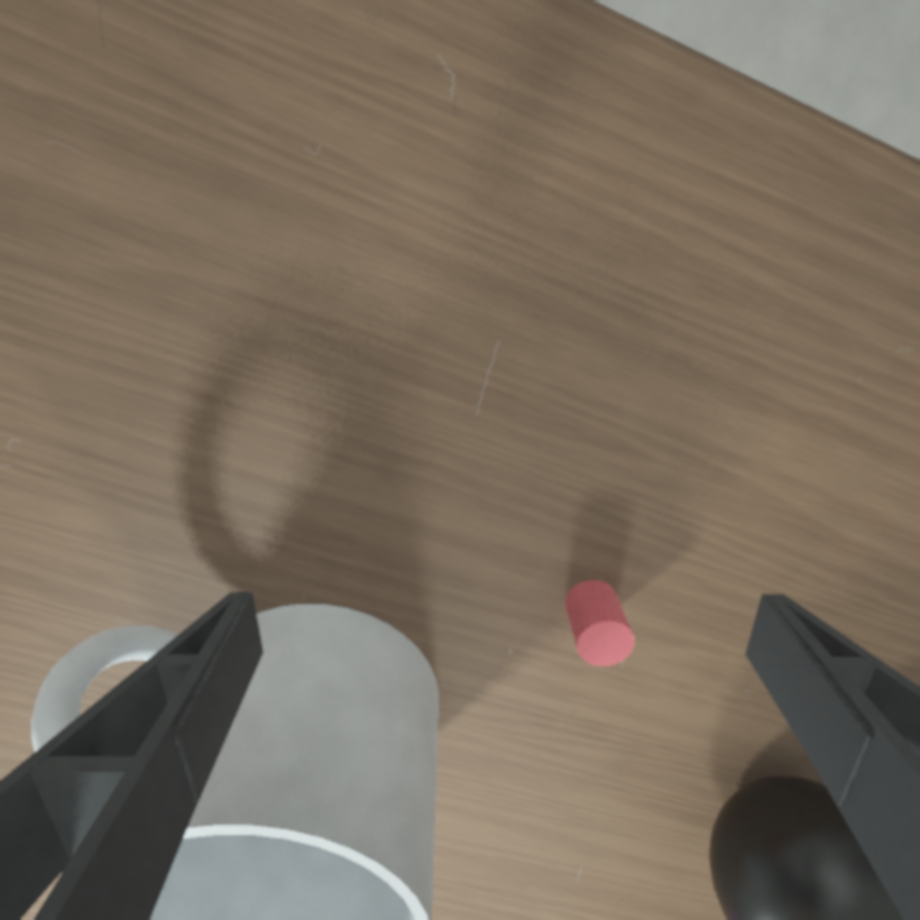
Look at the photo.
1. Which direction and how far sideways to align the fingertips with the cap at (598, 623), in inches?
right by 1.3 in
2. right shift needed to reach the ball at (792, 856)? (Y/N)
Y
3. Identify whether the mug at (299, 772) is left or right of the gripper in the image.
left
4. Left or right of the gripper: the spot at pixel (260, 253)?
left
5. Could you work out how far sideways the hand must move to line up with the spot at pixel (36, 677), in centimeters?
left by 16.6 cm
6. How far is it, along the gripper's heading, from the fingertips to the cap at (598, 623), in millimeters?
approx. 40 mm
